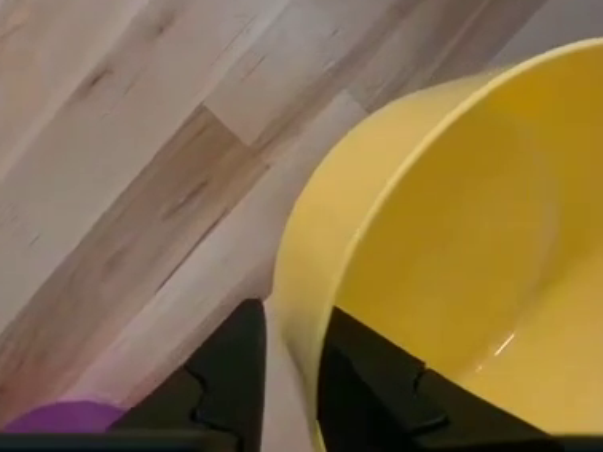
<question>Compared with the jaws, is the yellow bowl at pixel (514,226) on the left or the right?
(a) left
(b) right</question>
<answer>(b)</answer>
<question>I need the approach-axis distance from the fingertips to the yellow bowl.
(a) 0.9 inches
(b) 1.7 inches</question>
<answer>(b)</answer>
